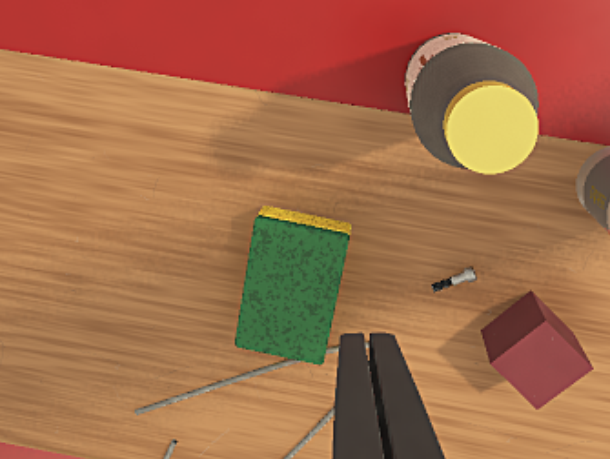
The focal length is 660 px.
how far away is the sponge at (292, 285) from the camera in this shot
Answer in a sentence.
I'd estimate 390mm.
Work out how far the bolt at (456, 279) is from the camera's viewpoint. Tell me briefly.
Depth: 395mm.
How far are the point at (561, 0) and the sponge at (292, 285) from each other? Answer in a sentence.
It's about 218mm.
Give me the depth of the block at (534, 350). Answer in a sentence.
It's about 369mm away.
